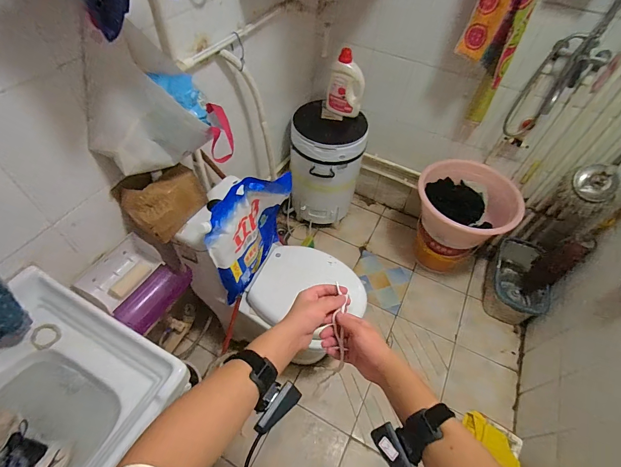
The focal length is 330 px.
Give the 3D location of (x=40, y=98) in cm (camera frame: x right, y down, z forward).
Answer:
(-55.5, -27.8, 67.1)

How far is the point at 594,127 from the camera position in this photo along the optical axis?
3.886 ft

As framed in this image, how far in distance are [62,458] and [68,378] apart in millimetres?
150

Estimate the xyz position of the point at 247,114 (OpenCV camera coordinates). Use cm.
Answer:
(-25.1, -47.3, 129.5)

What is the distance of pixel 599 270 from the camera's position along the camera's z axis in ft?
4.073

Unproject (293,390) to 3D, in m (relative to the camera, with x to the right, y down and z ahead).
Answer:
(-0.023, 0.217, 0.454)

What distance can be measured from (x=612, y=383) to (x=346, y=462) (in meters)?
0.920

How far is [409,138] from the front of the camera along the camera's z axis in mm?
1686

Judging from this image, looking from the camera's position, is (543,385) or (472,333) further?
(472,333)

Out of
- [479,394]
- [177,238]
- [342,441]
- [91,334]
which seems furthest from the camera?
[479,394]

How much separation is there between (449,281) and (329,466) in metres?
1.026

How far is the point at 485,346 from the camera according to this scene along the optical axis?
1.511 metres

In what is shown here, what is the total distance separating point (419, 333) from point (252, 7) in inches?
60.07

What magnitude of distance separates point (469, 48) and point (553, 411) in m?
1.344

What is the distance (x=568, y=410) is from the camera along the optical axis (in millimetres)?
1139

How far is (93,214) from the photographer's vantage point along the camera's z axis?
34.37 inches

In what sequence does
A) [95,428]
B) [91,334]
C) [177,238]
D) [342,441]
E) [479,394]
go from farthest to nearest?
1. [479,394]
2. [342,441]
3. [177,238]
4. [91,334]
5. [95,428]

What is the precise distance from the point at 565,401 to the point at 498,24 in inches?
51.43

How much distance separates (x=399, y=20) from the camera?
1.365m

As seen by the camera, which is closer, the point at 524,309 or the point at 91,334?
the point at 91,334

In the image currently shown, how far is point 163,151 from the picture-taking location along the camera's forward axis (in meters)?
0.841

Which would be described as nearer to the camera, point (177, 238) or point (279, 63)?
point (177, 238)

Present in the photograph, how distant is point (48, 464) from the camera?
1.983 ft
